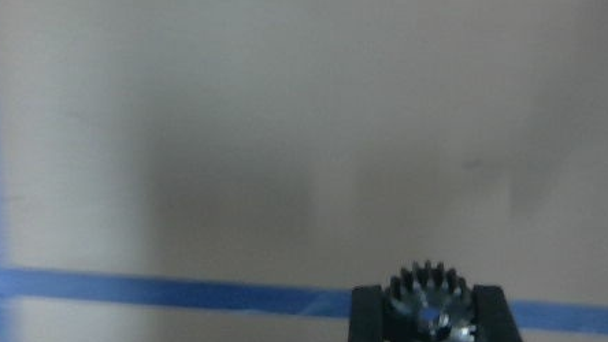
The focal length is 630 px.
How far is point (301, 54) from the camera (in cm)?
19.1
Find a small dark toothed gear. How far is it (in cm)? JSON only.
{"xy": [430, 308], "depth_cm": 14.2}
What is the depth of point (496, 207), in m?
0.199
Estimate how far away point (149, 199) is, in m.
0.199
